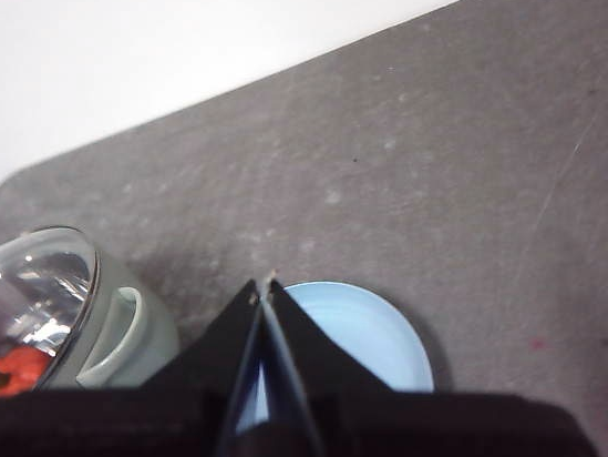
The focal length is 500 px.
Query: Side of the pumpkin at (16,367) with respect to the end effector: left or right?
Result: Left, no doubt.
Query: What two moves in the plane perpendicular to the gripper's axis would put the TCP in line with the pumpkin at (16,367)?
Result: Go 19.0 centimetres to the left and 19.1 centimetres down.
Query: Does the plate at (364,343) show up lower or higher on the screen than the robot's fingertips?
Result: The plate at (364,343) is lower in the shot.
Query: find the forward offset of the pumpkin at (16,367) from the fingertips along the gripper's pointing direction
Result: Estimated 19.8 centimetres.
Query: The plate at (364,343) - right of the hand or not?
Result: yep
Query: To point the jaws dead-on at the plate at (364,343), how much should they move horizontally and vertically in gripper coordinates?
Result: The alignment correction needed for the plate at (364,343) in the gripper's frame is 7.8 centimetres to the right and 16.9 centimetres down.
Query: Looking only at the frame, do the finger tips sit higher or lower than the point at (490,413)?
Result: The finger tips are higher in the frame.
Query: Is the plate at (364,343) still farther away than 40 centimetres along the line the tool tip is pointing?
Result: nope
